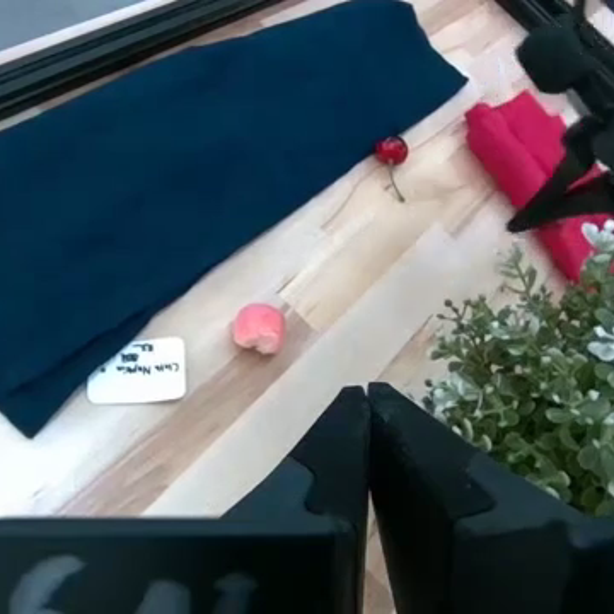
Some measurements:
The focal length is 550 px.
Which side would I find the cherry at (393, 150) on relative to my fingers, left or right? right
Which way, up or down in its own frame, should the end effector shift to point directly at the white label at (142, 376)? down
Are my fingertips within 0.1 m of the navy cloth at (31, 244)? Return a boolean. False
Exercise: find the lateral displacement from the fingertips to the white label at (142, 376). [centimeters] 10.1 to the left
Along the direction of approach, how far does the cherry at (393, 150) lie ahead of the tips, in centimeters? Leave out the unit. 34.8
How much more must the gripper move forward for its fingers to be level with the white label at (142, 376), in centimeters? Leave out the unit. 16.8
